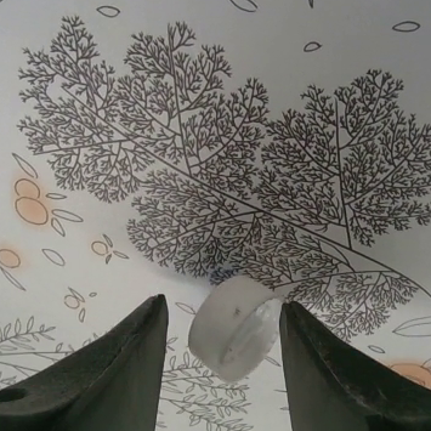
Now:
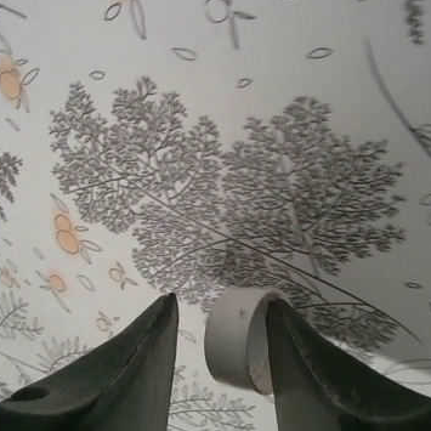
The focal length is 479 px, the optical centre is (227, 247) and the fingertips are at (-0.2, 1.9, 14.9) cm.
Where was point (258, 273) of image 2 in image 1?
[285, 244]
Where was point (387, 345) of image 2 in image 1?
[404, 305]
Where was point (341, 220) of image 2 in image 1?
[388, 195]
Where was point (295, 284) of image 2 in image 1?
[324, 255]
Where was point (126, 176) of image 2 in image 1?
[133, 138]
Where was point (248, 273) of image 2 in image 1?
[273, 245]
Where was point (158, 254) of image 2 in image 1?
[163, 225]
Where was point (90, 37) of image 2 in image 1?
out of view
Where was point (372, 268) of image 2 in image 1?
[407, 240]
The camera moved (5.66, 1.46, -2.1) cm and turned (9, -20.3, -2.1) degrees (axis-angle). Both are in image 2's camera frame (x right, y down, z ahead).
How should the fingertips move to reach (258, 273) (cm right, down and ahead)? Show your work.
Match in image 1: (285, 244)
Lens distortion: small
Without the rotation = (285, 244) rotated by (-9, 20.3, 2.1) degrees = (474, 331)
Parallax in x = 474 - 258 = 216 px
Pixels from centre = 474 - 227 = 247 px
Depth = (focal length × move right - pixels from centre × move ahead) / parallax = (479 × 5.66 - 247 × (-2.1)) / 216 = (2711.14 - (-518.7)) / 216 = 3229.84 / 216 = 15.0 cm
Right of the camera = (x - centre x) × depth / focal length = (258 - 227) × 15.0 / 479 = 1.0 cm
Down from the camera = (y - centre y) × depth / focal length = (273 - 247) × 15.0 / 479 = 0.8 cm
From the fingertips = (right, down, depth) - fingertips = (1.0, 0.8, 15.0) - (-0.2, 1.9, 14.9) = (1.2, -1.1, 0.1) cm
Would the fingertips close on that exact spot? maybe
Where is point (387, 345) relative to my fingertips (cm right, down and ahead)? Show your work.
Match in image 1: (404, 305)
Lens distortion: small
Without the rotation = (404, 305) rotated by (-9, 20.3, 2.1) degrees = (646, 420)
Parallax in x = 646 - 387 = 259 px
Pixels from centre = 646 - 227 = 419 px
Depth = (focal length × move right - pixels from centre × move ahead) / parallax = (479 × 5.66 - 419 × (-2.1)) / 259 = (2711.14 - (-879.9)) / 259 = 3591.04 / 259 = 13.9 cm
Right of the camera = (x - centre x) × depth / focal length = (387 - 227) × 13.9 / 479 = 4.6 cm
Down from the camera = (y - centre y) × depth / focal length = (345 - 247) × 13.9 / 479 = 2.8 cm
From the fingertips = (right, down, depth) - fingertips = (4.6, 2.8, 13.9) - (-0.2, 1.9, 14.9) = (4.8, 0.9, -1.0) cm
Would the fingertips close on that exact spot? maybe
